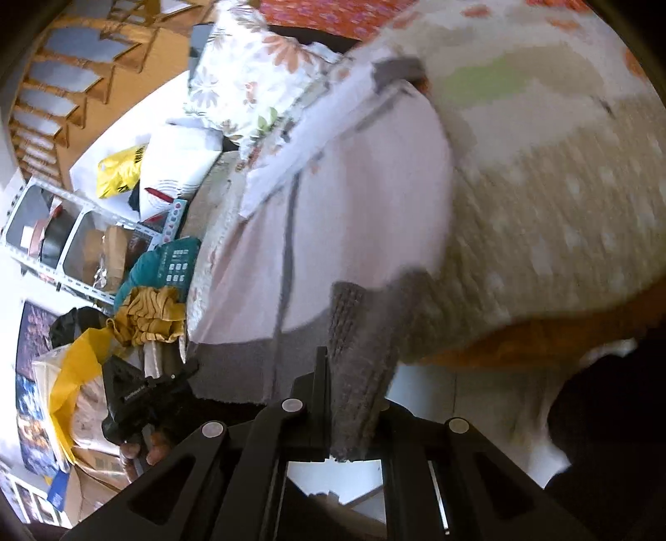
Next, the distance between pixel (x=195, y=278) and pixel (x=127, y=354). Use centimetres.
41.0 centimetres

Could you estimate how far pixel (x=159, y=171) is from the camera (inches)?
29.9 inches

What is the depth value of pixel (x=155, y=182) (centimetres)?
76.8 centimetres

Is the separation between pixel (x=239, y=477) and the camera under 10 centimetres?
yes

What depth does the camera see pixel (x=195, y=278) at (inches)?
26.1 inches

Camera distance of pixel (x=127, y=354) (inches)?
26.1 inches

